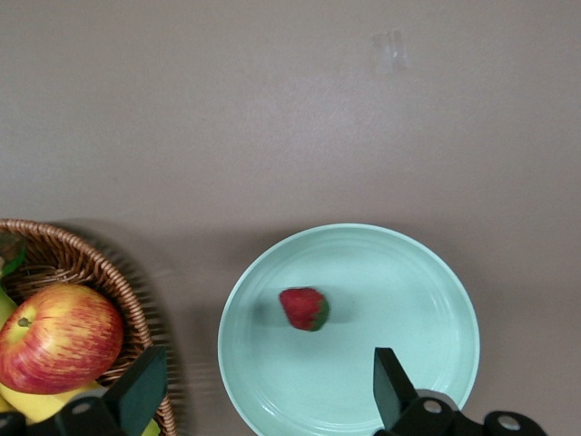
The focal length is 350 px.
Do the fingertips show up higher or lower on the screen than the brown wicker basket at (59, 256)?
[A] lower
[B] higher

A

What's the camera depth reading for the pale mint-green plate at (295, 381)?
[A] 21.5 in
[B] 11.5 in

B

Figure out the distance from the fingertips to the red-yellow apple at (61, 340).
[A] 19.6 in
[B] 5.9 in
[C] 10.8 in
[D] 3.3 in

B

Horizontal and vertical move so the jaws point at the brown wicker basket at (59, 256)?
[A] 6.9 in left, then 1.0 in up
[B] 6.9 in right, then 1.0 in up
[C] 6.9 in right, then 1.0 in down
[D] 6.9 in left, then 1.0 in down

A

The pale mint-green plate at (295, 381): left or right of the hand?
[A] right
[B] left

A

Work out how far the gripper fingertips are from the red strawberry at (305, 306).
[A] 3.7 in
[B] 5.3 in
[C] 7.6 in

A

